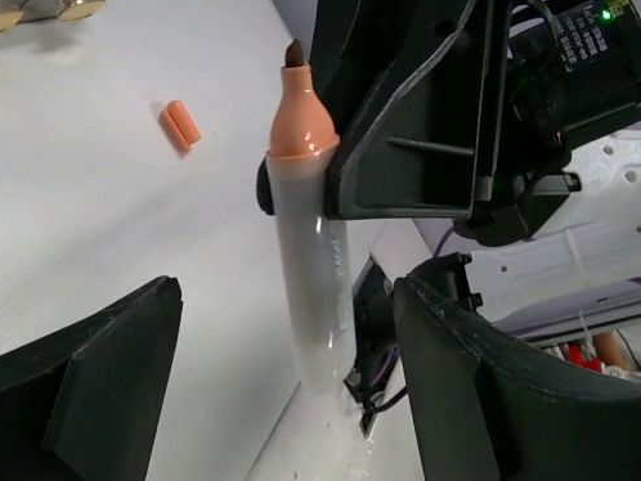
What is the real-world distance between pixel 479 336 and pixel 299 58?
81 mm

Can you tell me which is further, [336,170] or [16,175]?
[16,175]

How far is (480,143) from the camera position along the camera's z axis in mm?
195

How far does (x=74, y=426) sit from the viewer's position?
82 millimetres

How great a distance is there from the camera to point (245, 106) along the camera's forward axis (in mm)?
559

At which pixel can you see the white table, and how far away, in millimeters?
(31, 224), 310 millimeters

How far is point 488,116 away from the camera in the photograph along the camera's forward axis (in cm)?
19.5

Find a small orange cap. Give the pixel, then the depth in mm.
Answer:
(180, 125), 436 mm

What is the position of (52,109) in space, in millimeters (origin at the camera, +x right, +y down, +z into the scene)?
(-192, -94, 351)

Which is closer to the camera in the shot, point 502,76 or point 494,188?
point 502,76

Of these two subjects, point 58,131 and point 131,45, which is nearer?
point 58,131

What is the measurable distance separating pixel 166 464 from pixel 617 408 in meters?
0.343

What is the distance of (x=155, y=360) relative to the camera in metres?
0.124

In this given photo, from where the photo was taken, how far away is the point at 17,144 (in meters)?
0.320

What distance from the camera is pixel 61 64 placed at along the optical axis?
1.214ft

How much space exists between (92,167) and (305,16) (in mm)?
510

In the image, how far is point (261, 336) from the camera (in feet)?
1.492

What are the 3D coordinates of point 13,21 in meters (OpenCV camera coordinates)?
(-0.196, -0.140, 0.309)

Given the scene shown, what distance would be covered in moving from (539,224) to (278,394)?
0.258m
